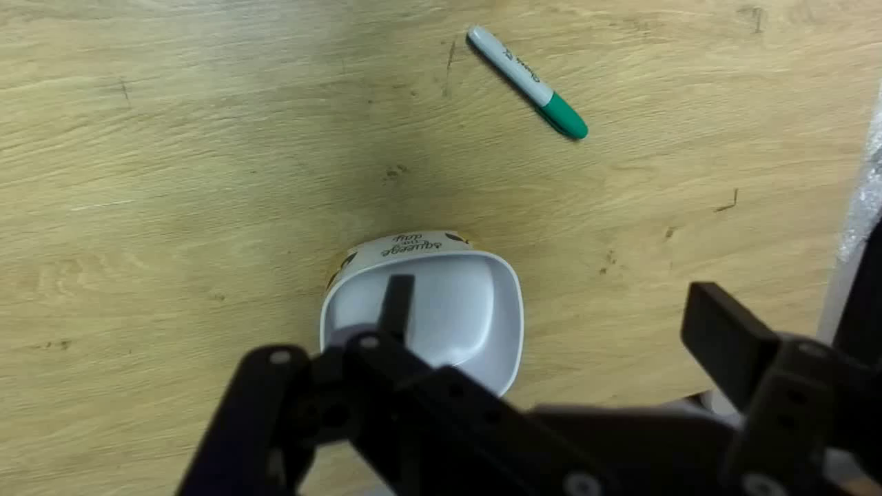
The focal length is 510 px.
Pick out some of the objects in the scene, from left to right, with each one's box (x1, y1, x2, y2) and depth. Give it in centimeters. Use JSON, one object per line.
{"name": "white bowl", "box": [320, 231, 524, 395], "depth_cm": 49.5}
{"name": "green marker", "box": [467, 25, 588, 139], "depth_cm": 42.7}

